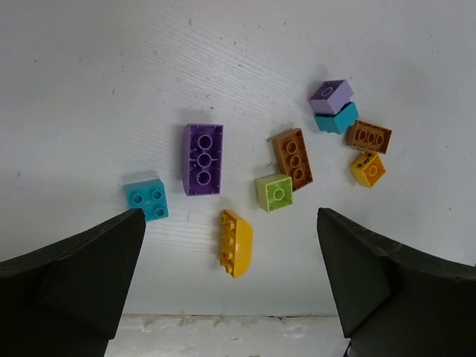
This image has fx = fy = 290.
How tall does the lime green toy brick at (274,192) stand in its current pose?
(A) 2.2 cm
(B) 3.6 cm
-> A
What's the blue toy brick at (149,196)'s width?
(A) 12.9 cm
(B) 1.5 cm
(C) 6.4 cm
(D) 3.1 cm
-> D
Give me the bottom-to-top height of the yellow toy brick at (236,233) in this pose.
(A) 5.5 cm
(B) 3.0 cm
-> B
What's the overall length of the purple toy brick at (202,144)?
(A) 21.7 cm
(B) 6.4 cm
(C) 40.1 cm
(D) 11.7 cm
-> B
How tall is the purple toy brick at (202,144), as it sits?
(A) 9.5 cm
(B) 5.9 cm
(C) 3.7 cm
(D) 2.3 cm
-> D
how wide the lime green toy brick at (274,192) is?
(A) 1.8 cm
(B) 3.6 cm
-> B
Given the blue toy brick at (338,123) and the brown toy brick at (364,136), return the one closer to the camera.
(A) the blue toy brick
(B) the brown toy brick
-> A
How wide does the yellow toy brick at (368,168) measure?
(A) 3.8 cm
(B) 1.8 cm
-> A
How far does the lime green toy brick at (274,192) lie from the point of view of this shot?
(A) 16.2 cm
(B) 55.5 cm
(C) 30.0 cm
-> C
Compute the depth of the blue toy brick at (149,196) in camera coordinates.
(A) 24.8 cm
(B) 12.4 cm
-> A
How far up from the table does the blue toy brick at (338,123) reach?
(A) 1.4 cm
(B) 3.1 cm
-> B
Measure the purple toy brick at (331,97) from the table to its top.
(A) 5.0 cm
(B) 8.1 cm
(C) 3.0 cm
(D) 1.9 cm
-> C
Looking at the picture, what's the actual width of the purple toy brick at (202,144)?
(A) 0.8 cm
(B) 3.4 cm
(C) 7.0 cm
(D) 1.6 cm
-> B
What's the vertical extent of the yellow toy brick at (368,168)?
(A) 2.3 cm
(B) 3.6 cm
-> A
